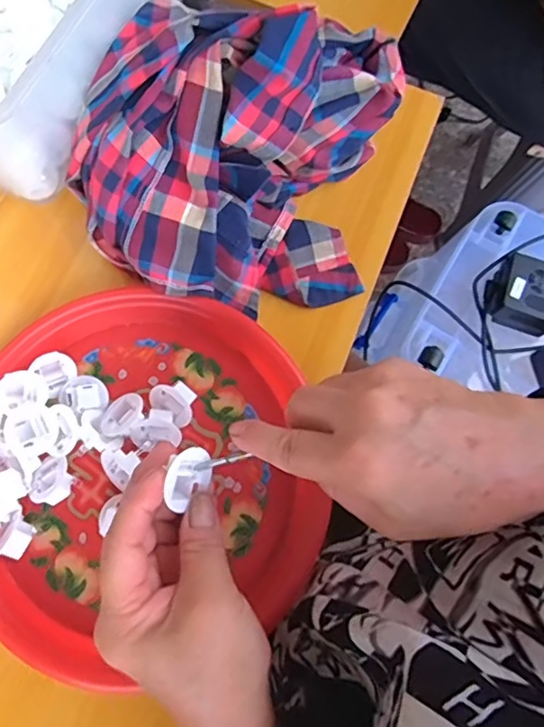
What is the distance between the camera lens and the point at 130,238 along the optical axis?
37.1 cm

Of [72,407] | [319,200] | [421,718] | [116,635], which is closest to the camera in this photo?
[421,718]

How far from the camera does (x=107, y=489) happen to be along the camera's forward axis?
37.1 centimetres

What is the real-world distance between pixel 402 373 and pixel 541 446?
0.213 feet

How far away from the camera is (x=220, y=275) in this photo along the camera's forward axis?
395mm

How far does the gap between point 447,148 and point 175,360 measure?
0.884 meters

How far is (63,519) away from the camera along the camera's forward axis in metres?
0.364

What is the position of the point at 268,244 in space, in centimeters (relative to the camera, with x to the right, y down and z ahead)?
(-0.3, -9.0, 41.4)

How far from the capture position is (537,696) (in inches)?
8.97

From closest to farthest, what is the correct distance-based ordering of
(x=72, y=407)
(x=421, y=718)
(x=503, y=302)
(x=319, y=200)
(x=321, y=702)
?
(x=421, y=718), (x=321, y=702), (x=72, y=407), (x=319, y=200), (x=503, y=302)

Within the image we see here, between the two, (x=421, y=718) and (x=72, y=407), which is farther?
(x=72, y=407)

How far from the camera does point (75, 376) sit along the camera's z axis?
37.6 cm

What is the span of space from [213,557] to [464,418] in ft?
0.434

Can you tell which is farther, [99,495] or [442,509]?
[99,495]

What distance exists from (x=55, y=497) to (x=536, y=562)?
269 mm

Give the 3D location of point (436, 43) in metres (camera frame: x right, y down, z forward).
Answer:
(0.186, -0.364, 0.618)

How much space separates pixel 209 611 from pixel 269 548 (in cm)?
12.2

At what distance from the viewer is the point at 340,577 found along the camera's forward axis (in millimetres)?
343

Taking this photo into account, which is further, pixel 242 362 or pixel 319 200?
pixel 319 200

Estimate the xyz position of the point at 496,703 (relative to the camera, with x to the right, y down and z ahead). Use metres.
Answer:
(0.080, 0.122, 0.226)

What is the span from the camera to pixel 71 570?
35.8 cm

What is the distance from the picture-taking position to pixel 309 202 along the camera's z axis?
1.442 ft

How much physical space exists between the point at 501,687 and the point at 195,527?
0.141 metres
